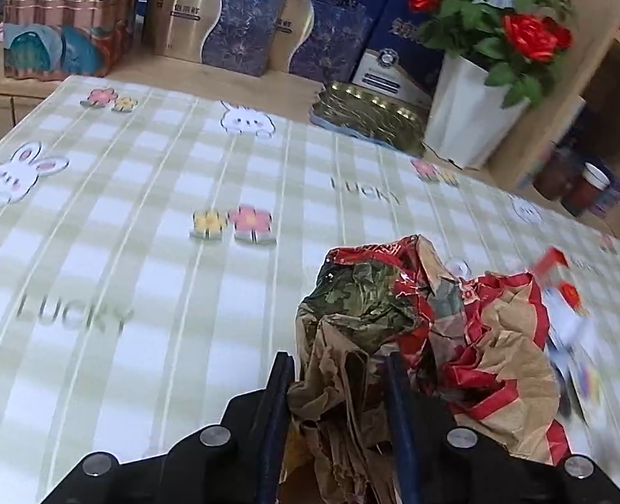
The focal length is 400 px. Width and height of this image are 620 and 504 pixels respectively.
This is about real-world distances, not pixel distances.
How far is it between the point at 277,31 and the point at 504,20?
0.415 m

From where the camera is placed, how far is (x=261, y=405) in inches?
3.56

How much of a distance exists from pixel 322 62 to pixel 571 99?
466mm

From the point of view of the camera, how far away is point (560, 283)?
0.378 meters

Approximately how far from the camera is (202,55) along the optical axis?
65.1cm

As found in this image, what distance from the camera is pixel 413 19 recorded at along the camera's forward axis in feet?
2.242

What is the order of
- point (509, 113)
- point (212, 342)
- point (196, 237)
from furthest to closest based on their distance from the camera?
point (509, 113), point (196, 237), point (212, 342)

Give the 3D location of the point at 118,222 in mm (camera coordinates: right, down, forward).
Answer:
(-167, -27, 318)

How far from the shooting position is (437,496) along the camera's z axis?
59 millimetres

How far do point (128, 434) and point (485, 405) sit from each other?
0.662 ft

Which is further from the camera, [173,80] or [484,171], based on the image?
[484,171]

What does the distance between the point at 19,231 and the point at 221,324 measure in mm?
199

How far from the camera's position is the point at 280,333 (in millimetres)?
295

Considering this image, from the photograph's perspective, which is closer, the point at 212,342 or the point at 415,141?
the point at 212,342

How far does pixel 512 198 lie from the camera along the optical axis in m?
0.599

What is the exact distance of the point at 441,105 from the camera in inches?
24.65

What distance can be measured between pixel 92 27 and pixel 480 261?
63.3 centimetres

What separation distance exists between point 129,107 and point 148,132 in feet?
0.217

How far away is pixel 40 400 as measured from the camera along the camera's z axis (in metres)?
0.198

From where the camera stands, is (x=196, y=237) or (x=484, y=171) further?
(x=484, y=171)

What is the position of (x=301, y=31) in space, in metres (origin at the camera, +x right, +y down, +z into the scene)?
(-0.022, -0.414, 0.664)

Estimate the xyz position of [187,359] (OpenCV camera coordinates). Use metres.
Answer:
(-0.084, 0.073, 0.256)

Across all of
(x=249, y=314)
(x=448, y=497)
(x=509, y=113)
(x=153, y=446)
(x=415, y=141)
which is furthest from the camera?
(x=415, y=141)
